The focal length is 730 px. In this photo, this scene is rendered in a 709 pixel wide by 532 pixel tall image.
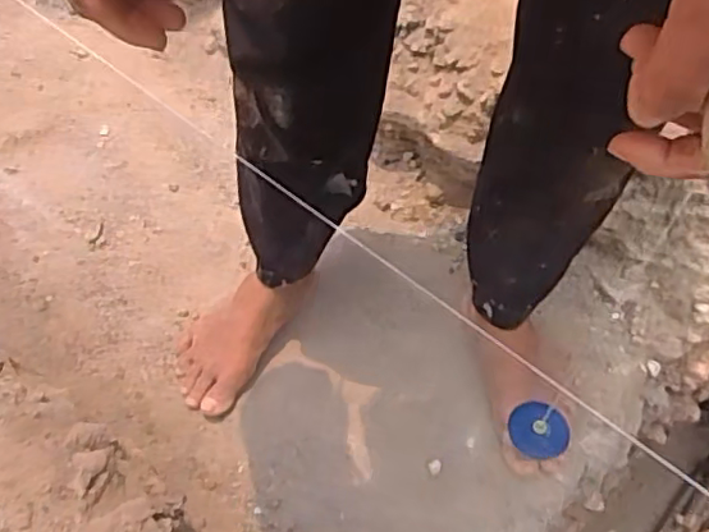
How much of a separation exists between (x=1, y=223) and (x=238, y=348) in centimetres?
36.8

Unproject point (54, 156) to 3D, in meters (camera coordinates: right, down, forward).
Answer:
(-0.405, -0.147, 0.955)

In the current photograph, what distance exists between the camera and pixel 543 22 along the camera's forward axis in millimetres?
522

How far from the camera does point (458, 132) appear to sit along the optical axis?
86.5 centimetres

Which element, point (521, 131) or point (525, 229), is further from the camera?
point (525, 229)

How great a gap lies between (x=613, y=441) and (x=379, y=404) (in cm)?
24.3

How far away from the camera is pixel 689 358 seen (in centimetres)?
86.1

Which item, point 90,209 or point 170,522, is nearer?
point 170,522

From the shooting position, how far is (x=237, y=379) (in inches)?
29.91

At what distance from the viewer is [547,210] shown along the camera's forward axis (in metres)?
0.615

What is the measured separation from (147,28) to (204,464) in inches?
19.14

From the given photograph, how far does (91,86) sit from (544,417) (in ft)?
2.571

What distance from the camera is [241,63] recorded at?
22.36 inches

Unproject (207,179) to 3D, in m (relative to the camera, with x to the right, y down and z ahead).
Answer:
(-0.196, -0.114, 0.957)

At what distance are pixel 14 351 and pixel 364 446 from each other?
38.5 centimetres

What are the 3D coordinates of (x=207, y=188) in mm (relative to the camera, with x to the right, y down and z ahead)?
(-193, -101, 947)

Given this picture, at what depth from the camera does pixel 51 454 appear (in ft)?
1.828

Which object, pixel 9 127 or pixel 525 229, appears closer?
pixel 525 229

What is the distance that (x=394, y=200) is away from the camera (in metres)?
0.953

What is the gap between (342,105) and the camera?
63.3 cm

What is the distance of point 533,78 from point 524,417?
261 mm

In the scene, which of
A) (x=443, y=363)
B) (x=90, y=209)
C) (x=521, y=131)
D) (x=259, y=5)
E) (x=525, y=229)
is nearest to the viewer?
(x=259, y=5)

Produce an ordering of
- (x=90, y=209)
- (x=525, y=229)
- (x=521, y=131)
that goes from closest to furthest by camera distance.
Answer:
(x=521, y=131) → (x=525, y=229) → (x=90, y=209)
